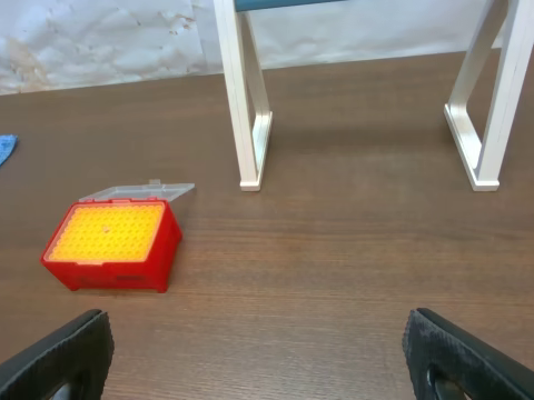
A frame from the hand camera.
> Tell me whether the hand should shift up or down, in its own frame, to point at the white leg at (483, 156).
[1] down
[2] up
1
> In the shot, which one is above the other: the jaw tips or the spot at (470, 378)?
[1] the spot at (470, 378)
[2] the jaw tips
2
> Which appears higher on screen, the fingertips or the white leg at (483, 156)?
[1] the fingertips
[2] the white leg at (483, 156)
2
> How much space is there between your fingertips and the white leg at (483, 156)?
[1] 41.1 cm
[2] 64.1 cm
1
